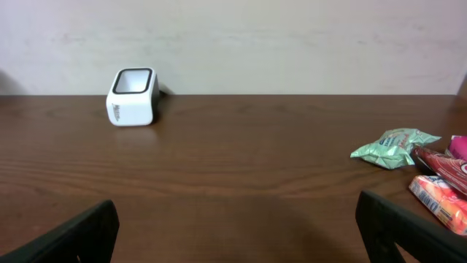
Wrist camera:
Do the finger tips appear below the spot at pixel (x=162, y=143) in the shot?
yes
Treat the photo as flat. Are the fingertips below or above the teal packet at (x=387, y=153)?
below
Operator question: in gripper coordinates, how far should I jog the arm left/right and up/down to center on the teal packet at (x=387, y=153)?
right by 22.8cm and down by 10.3cm
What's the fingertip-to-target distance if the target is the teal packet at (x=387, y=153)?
34.0cm
